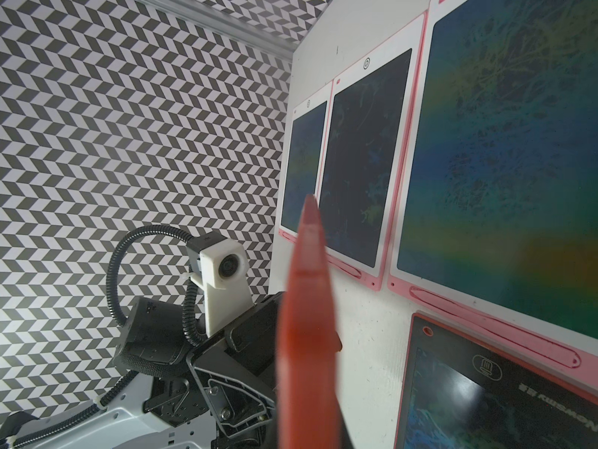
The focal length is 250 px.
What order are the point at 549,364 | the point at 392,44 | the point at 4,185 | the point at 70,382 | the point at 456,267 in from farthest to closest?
the point at 70,382
the point at 4,185
the point at 392,44
the point at 456,267
the point at 549,364

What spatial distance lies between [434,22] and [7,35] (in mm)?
711

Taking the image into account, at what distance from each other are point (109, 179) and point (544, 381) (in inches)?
28.17

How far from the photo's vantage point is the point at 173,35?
0.56 metres

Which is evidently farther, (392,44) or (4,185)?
(4,185)

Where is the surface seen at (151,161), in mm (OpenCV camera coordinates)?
(-348, -139, 574)

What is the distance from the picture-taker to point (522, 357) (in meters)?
0.17

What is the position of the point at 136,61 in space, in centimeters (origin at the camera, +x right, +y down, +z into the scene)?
(-35.3, -33.0, 53.1)

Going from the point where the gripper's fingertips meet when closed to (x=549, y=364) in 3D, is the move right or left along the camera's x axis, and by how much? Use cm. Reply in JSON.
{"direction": "right", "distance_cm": 15.4}

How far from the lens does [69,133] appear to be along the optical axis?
0.50m

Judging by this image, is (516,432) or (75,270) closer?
(516,432)

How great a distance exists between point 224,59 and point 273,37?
0.426ft

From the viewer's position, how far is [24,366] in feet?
1.73

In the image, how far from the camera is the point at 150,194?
585 mm

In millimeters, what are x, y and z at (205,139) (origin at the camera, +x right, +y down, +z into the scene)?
(-235, -197, 618)

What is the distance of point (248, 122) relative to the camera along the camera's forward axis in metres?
0.66

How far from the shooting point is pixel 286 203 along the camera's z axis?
0.59m

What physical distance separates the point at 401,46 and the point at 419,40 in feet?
0.09

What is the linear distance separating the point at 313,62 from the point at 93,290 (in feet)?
2.25

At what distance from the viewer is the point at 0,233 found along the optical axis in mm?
478

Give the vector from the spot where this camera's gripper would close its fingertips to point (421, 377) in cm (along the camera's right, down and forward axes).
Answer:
(11.5, 7.6, 13.7)

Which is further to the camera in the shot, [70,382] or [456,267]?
[70,382]

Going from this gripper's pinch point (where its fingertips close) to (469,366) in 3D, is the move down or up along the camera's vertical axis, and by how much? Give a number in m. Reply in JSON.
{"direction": "down", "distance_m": 0.048}

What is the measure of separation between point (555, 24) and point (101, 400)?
0.52 meters

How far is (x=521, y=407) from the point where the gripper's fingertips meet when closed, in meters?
0.17

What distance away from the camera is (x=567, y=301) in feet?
0.50

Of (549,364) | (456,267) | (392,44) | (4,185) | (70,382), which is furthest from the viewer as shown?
(70,382)
